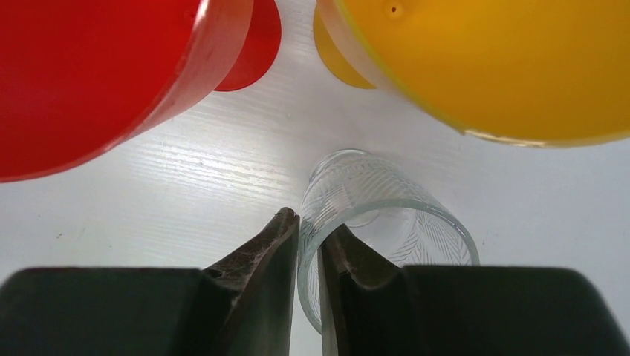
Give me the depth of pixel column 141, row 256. It's about 24.1 centimetres away.
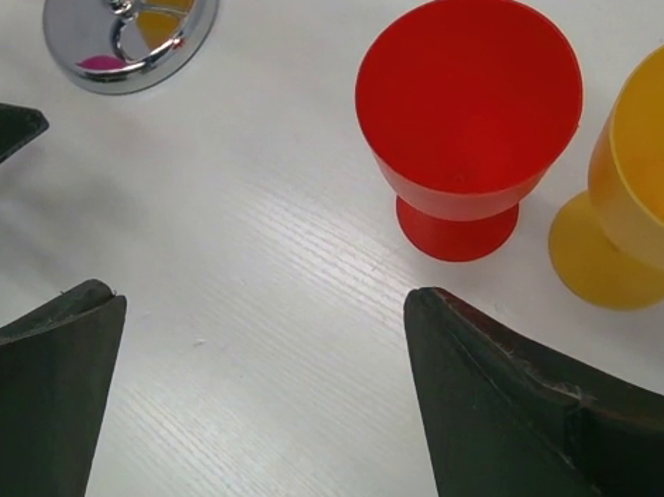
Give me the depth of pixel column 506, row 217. It's about 38.6 centimetres away.
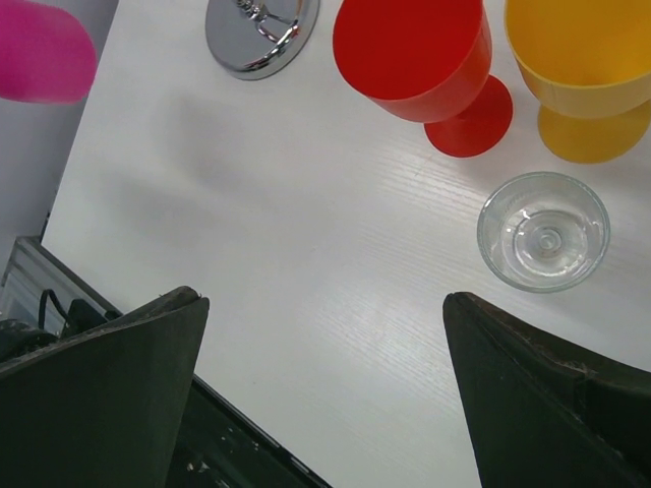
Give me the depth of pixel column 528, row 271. It's about 33.1 centimetres away.
